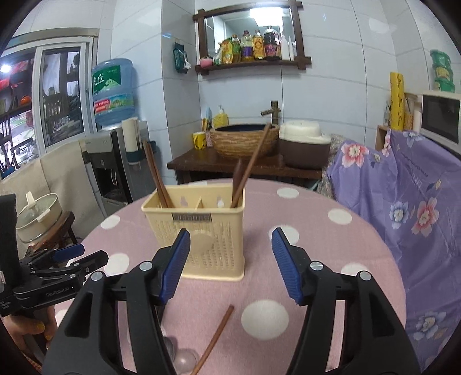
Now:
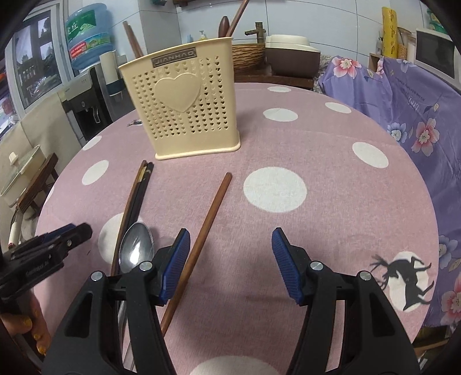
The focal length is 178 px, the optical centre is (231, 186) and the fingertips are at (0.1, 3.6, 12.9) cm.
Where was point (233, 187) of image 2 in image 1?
[233, 316]
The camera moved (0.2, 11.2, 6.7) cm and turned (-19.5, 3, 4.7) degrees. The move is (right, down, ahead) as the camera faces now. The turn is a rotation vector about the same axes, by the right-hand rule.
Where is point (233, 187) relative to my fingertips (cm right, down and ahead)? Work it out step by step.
Match in image 1: (233, 316)
Lens distortion: too large to triangulate
Estimated depth ≈ 20.0 cm
Right of the camera = (x - centre x) * depth / focal length = (233 - 231) * 20.0 / 178 = 0.2 cm
Down from the camera = (y - centre y) * depth / focal length = (187 - 186) * 20.0 / 178 = 0.1 cm
From the fingertips = (right, down, depth) - fingertips = (0.2, 0.1, 20.0) - (0.1, 3.6, 12.9) = (0.1, -3.5, 7.1) cm
Between the fingers? no
